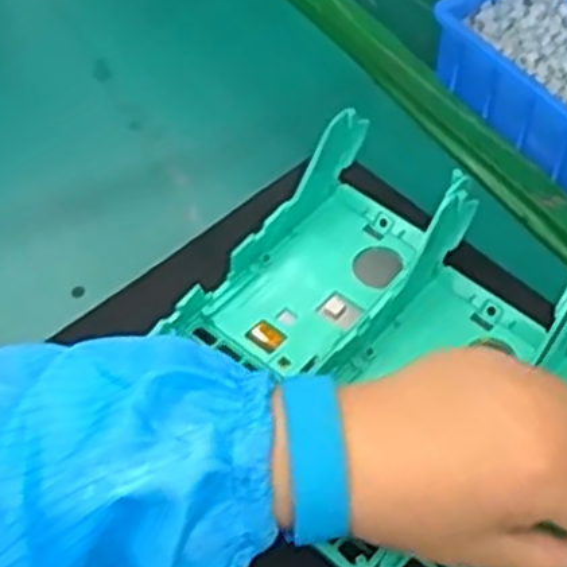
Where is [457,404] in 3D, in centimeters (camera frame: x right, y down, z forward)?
(6.5, 4.5, 33.7)

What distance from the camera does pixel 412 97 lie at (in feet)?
1.832

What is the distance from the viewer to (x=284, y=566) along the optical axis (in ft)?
1.238

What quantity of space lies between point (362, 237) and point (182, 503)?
207mm

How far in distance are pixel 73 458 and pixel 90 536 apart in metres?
0.028

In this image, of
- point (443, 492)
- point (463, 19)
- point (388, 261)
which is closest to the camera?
point (443, 492)

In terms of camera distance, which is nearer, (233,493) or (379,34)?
(233,493)

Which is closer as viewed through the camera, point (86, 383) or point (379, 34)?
point (86, 383)

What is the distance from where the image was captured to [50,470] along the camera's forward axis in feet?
1.097

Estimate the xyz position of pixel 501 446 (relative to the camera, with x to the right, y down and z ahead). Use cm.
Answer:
(7.7, 5.8, 32.2)

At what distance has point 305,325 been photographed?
1.482 feet

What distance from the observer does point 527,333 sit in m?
0.444

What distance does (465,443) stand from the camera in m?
0.328

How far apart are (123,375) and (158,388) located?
0.055 ft

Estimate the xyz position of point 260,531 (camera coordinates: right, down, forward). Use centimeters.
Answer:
(-0.7, 8.9, 34.0)

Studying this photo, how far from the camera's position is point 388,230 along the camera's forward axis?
1.588ft

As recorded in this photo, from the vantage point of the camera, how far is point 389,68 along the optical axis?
0.569 m

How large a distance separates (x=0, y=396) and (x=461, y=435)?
0.559 feet

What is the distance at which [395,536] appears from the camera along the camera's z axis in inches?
13.12

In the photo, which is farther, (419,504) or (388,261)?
(388,261)

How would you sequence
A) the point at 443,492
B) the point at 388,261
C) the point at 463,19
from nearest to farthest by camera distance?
1. the point at 443,492
2. the point at 388,261
3. the point at 463,19

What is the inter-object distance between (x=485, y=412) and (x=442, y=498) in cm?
3.4

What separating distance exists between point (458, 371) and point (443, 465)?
1.49 inches
